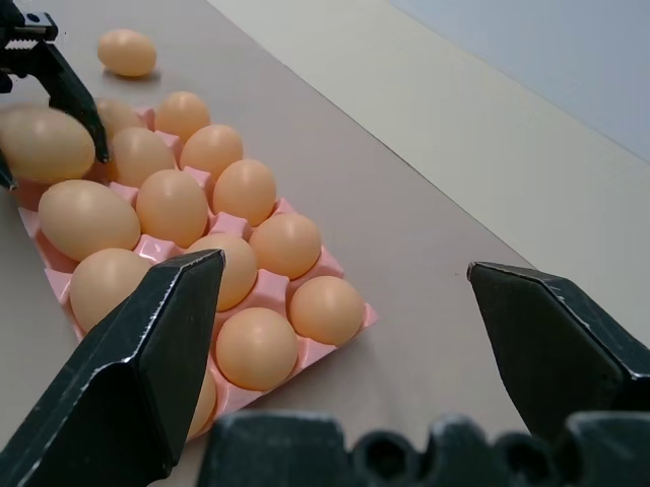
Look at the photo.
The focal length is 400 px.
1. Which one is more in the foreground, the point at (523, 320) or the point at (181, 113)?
The point at (523, 320).
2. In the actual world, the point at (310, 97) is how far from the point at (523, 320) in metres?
Roughly 0.405 m.
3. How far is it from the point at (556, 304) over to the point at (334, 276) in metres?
Roughly 0.175 m.
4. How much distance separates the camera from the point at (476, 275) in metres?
Roughly 0.098 m.
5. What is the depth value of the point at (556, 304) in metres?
Roughly 0.069 m.
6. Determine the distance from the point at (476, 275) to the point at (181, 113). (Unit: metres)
Roughly 0.259 m.
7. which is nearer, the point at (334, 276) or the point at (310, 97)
The point at (334, 276).
